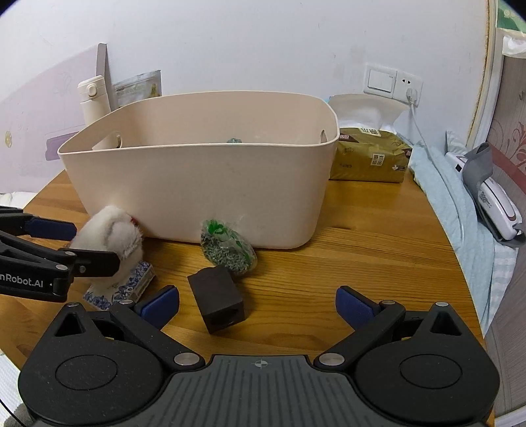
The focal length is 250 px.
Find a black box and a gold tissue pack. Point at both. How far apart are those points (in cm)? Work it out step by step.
Black box: at (218, 299), depth ~ 17.4 cm
Gold tissue pack: at (368, 154), depth ~ 31.7 cm
Difference in the image plane ~ 24.6 cm
Depth difference = 31.7 - 17.4 = 14.3 cm
Straight-line distance = sqrt(difference in the image plane**2 + depth difference**2) = sqrt(24.6**2 + 14.3**2) = 28.5 cm
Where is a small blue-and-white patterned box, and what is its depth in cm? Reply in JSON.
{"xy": [121, 286], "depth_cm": 18.6}
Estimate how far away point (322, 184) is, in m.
0.197
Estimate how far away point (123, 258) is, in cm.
17.4
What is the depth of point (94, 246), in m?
0.159
